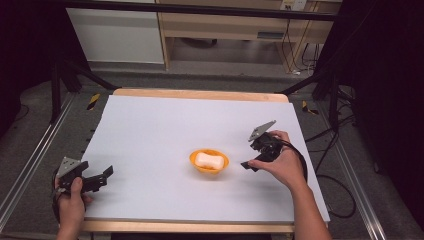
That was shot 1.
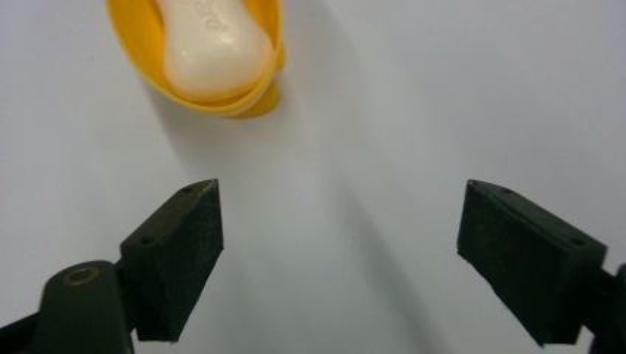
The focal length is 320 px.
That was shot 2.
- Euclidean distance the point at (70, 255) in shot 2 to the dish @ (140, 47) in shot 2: 113 millimeters
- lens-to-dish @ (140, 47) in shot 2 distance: 137 millimeters
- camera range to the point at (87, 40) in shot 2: 196 millimeters
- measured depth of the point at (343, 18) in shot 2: 201 millimeters
